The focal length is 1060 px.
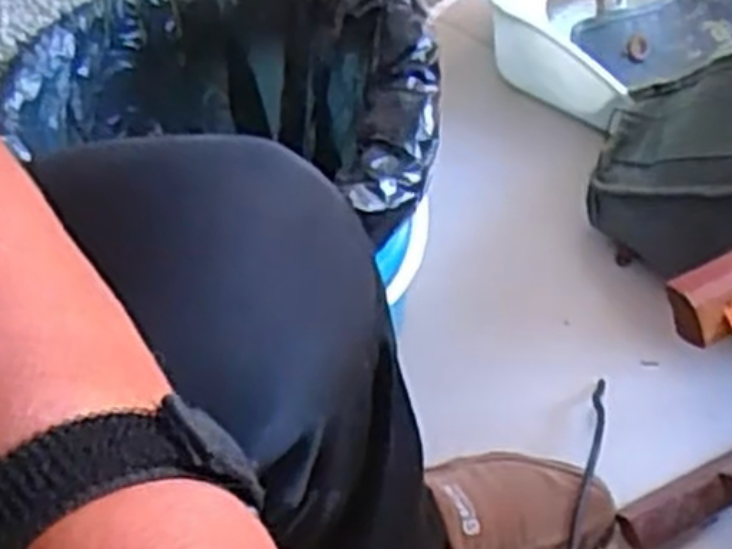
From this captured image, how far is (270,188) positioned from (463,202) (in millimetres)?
586

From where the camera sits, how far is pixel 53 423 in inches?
9.11

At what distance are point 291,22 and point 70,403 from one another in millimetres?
609

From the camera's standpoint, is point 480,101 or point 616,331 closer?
point 616,331

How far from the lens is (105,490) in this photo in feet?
0.721

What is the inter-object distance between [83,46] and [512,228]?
0.373 meters

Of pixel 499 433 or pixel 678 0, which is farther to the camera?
pixel 678 0

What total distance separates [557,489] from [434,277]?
216 mm

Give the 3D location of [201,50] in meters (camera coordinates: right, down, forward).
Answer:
(-0.124, -0.169, 0.814)

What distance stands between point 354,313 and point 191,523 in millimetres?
158

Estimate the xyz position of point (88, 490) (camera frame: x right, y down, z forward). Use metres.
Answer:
(-0.056, 0.044, 0.220)

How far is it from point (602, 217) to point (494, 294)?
0.369 ft

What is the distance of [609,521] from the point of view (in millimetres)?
742

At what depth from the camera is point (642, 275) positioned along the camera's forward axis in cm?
88.6

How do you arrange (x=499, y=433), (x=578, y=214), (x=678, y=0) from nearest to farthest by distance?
(x=499, y=433) < (x=578, y=214) < (x=678, y=0)

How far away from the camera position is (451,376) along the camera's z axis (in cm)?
83.8

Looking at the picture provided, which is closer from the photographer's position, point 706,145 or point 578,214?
point 706,145

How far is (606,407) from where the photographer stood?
31.86 inches

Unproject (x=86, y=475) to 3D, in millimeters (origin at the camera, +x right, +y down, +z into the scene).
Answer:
(-57, 41, 222)

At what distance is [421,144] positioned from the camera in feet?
2.160

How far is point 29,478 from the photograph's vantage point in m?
0.220

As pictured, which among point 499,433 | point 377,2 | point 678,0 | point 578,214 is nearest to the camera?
point 377,2

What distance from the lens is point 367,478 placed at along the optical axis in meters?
0.432
